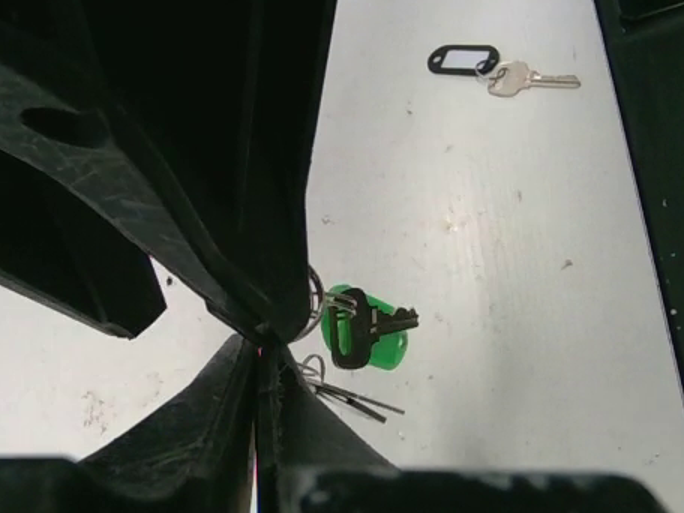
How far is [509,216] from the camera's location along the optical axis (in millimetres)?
368

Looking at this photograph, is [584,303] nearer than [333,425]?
No

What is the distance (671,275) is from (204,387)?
27.5cm

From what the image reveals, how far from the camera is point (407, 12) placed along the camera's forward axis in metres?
0.48

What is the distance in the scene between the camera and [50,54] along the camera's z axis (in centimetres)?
5.8

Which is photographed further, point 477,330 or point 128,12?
point 477,330

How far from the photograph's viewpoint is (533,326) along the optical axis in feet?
1.10

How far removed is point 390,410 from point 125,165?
0.29 meters

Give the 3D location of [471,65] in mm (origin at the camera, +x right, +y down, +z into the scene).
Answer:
(81, -122, 426)

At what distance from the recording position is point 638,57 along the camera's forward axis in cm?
37.8

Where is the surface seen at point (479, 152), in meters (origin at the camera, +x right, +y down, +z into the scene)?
(0.080, -0.062, 0.396)

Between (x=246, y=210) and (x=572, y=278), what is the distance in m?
0.26

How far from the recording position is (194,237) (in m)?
0.09

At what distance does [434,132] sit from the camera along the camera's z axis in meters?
0.42

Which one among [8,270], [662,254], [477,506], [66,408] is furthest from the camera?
[66,408]

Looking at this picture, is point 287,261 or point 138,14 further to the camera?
point 287,261

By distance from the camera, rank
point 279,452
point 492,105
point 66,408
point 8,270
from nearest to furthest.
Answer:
point 279,452 < point 8,270 < point 492,105 < point 66,408

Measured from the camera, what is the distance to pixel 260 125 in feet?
0.38

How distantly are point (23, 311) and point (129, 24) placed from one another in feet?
1.64

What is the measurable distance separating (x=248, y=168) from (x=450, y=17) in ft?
1.27

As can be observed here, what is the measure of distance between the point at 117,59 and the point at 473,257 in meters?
0.30

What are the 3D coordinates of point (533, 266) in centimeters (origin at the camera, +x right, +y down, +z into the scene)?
(9.9, 0.5, 34.9)

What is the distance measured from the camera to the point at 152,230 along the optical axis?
9.0cm
